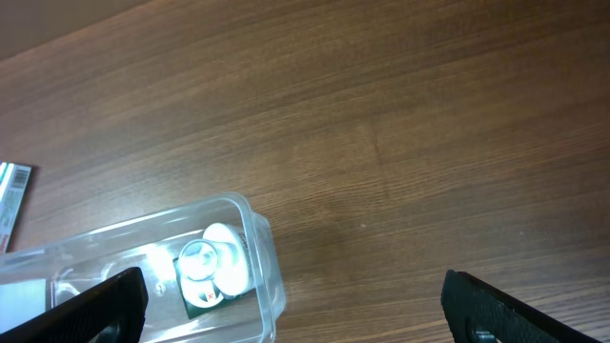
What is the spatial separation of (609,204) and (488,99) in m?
0.15

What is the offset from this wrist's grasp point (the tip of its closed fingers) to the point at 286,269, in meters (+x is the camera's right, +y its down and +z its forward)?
(-0.017, 0.073, 0.241)

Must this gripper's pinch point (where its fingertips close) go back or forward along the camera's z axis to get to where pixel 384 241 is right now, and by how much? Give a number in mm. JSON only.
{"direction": "forward", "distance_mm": 228}

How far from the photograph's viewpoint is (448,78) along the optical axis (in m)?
0.35

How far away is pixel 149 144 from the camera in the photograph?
1.323 feet

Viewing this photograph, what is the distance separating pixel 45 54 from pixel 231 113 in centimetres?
33.6

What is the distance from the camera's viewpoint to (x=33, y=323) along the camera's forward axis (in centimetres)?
6.0

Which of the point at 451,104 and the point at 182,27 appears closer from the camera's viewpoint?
the point at 451,104

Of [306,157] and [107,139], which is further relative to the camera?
[107,139]

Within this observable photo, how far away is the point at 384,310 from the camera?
309mm

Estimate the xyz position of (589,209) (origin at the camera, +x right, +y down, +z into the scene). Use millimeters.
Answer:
(276, 37, 294)

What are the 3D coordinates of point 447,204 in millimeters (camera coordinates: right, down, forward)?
(151, 35, 319)

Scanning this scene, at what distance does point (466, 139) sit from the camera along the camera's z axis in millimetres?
329

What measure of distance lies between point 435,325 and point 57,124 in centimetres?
54.6

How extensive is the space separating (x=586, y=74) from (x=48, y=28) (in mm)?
701

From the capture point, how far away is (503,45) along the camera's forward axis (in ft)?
1.13

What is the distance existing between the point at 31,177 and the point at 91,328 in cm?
48.9

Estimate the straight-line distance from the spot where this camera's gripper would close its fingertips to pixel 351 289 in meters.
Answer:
0.25

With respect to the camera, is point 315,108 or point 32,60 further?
point 32,60

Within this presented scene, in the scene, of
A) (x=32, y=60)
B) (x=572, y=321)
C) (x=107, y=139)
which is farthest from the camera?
(x=32, y=60)

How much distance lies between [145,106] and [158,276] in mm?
224

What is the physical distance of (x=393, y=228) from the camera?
0.32 meters

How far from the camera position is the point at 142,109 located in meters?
0.42

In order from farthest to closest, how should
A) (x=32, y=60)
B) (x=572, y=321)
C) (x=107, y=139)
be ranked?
1. (x=32, y=60)
2. (x=107, y=139)
3. (x=572, y=321)

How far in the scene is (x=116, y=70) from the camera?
0.44 metres

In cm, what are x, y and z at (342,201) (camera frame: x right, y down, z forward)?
(4.4, 3.4, 34.0)

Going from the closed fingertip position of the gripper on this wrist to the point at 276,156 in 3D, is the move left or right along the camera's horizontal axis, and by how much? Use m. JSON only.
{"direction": "left", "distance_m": 0.030}
